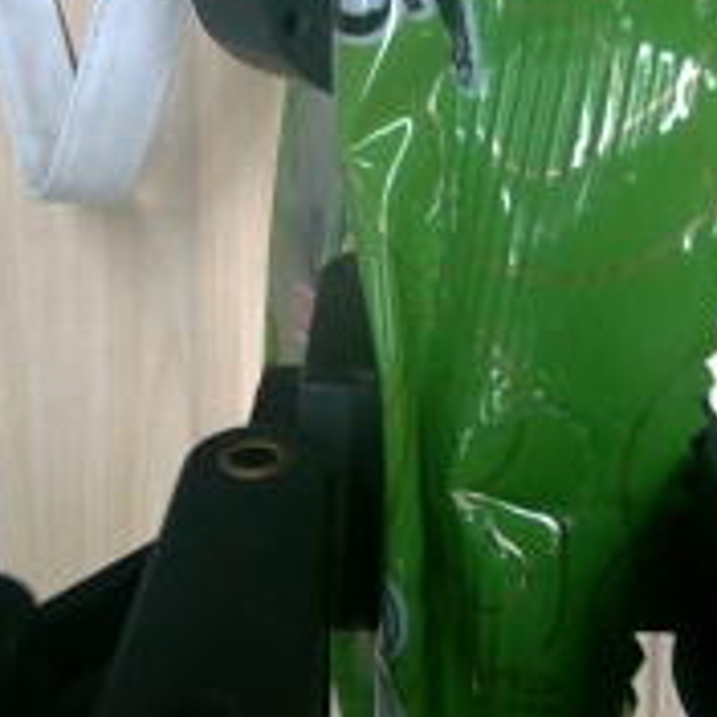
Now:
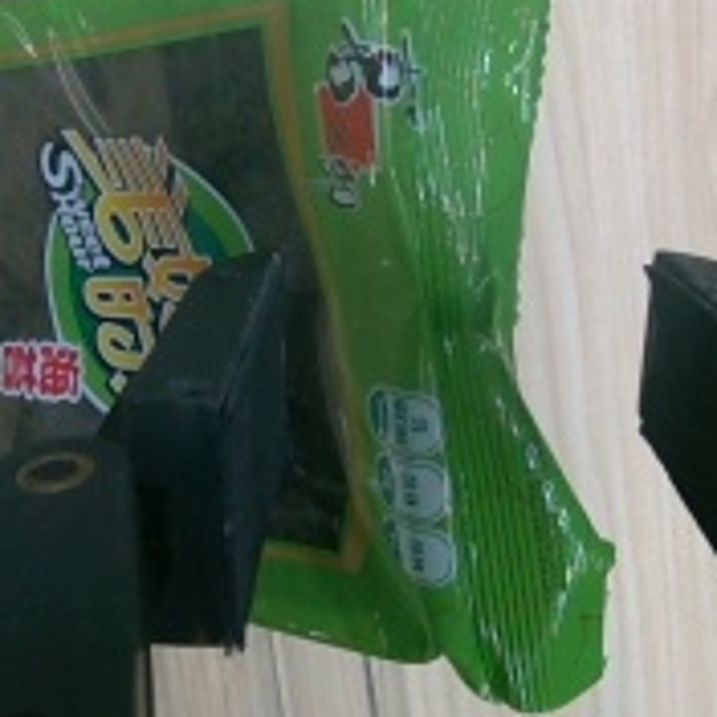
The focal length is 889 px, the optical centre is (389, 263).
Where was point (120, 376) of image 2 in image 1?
out of view
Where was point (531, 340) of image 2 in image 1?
out of view
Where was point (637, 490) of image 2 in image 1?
out of view
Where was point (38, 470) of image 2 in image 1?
on the gripper
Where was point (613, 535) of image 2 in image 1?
out of view
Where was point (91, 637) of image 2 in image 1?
on the gripper
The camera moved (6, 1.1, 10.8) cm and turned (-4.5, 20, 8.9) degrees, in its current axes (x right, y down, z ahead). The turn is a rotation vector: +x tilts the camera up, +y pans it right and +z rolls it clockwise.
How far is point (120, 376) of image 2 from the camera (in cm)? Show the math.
Match in image 1: out of view, so can't triangulate
Depth ≈ 15.5 cm
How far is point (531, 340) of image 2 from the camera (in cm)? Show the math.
Match in image 1: out of view, so can't triangulate
Depth ≈ 26.1 cm
